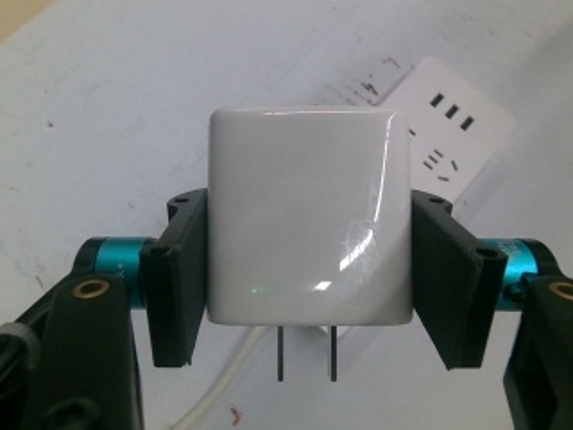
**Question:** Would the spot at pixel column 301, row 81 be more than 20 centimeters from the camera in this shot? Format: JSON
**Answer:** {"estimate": true}

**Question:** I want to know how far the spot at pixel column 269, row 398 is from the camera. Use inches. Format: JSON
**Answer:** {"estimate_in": 10.5}

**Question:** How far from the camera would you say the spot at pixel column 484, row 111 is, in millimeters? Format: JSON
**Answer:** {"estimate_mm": 297}

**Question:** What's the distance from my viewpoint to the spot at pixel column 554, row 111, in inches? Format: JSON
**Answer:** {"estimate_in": 13.0}

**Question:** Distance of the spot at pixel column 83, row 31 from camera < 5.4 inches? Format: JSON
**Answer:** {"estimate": false}

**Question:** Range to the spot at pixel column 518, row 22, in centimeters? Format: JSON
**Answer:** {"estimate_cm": 35.2}

